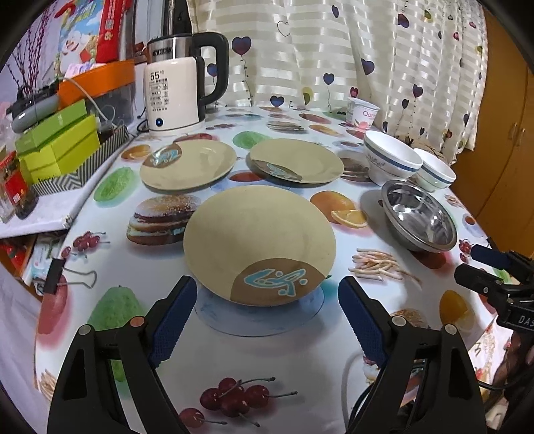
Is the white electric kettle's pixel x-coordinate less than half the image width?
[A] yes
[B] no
[A] yes
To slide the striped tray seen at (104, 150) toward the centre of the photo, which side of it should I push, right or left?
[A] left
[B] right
[A] left
